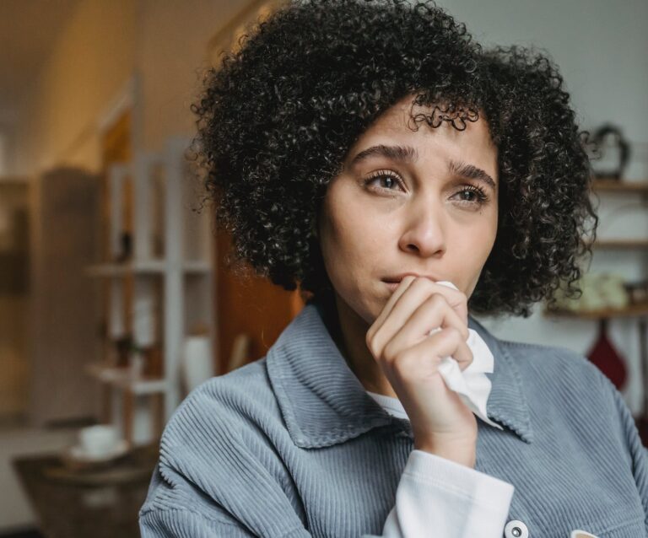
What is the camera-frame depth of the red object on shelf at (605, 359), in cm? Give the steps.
Edges: (598, 321), (625, 386)
Physical span across the line of sight: about 26.1 cm
Span in the image = sqrt((625 - 598)^2 + (386 - 321)^2) = 70 px
Focal length: about 680 px
Distance = focal length * physical span / span in the image = 680 * 26.1 / 70 = 253.5 cm
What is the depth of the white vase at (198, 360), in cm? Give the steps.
Edges: (189, 335), (192, 391)
Physical span across the line of sight: about 19.4 cm
Span in the image = sqrt((192 - 189)^2 + (391 - 335)^2) = 56 px
Distance = focal length * physical span / span in the image = 680 * 19.4 / 56 = 235.6 cm
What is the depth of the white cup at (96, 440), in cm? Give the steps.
Edges: (78, 439), (119, 439)
Physical span across the line of sight: about 12.6 cm
Span in the image = 119 - 78 = 41 px
Distance = focal length * physical span / span in the image = 680 * 12.6 / 41 = 209.0 cm
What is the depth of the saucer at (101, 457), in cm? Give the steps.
Edges: (64, 455), (130, 448)
Physical span across the line of sight: about 20.0 cm
Span in the image = sqrt((130 - 64)^2 + (455 - 448)^2) = 66 px
Distance = focal length * physical span / span in the image = 680 * 20.0 / 66 = 206.1 cm
